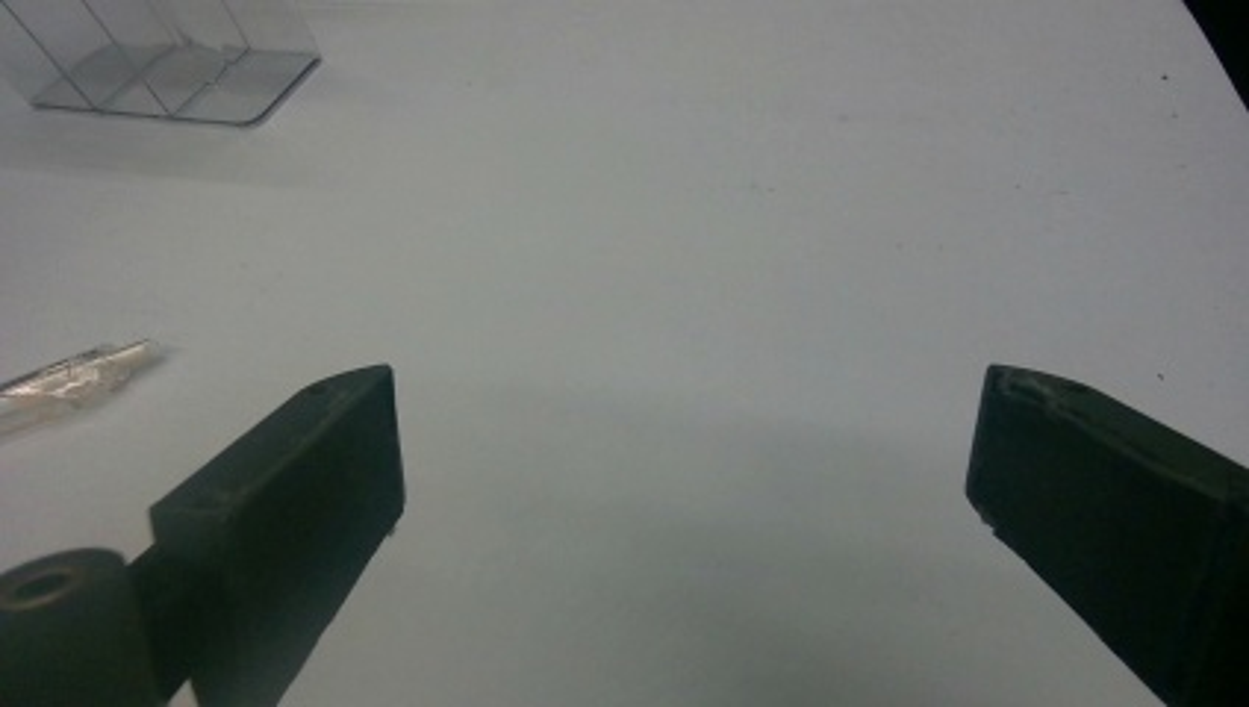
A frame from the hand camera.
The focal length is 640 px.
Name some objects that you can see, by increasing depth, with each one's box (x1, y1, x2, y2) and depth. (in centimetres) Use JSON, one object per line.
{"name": "clear plastic wrapper", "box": [0, 339, 159, 436], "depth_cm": 19.1}
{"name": "clear acrylic holder", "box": [0, 0, 321, 127], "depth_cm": 29.1}

